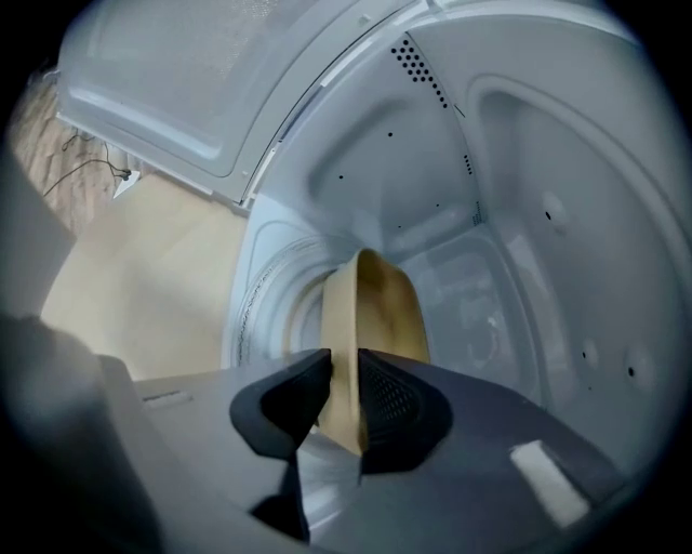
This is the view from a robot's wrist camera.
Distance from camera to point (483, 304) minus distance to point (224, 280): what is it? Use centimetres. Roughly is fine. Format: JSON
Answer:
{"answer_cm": 6}
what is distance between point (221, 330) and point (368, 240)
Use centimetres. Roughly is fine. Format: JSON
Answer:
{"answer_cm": 22}
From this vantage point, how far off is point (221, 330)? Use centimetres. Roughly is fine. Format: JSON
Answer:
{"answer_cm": 12}
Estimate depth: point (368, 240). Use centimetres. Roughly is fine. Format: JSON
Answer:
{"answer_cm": 25}
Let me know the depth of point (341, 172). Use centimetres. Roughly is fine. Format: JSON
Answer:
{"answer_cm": 15}
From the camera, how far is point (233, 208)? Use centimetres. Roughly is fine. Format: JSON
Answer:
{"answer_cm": 16}
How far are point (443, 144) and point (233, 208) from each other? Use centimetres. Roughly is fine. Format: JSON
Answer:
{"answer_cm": 23}
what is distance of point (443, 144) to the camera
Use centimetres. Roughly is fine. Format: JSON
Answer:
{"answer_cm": 12}
